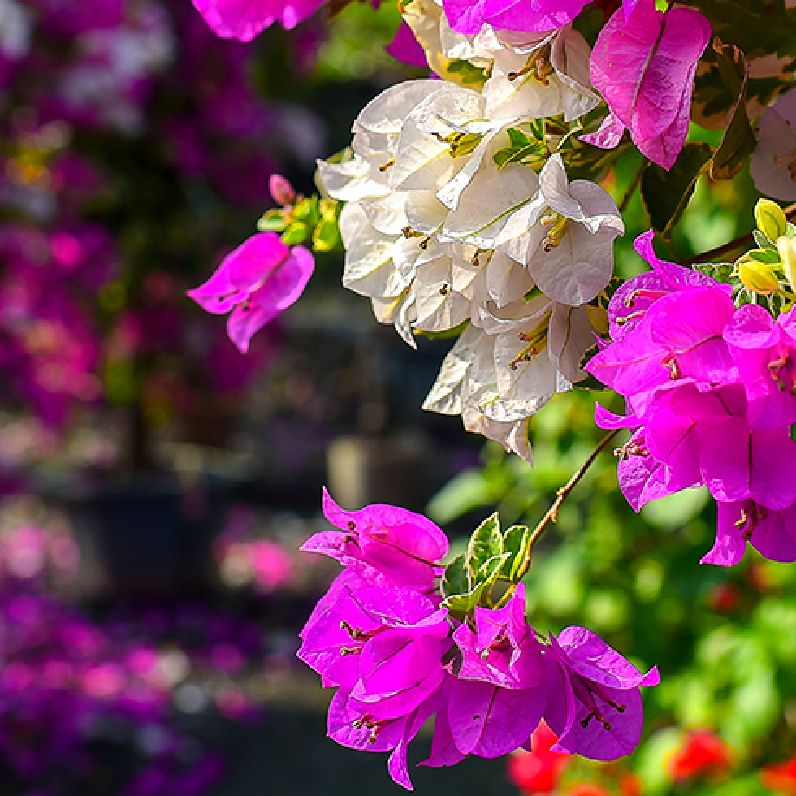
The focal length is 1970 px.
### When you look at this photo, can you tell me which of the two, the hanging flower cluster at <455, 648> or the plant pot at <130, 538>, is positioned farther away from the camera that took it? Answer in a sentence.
Given the hanging flower cluster at <455, 648> and the plant pot at <130, 538>, the farther one from the lens is the plant pot.

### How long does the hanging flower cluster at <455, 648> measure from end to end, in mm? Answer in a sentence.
Based on the photo, the length of the hanging flower cluster at <455, 648> is estimated at 97 millimeters.

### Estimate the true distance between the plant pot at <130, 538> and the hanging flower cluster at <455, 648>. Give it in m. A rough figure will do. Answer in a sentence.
The hanging flower cluster at <455, 648> lies at a distance from the plant pot at <130, 538> of about 2.52 meters.

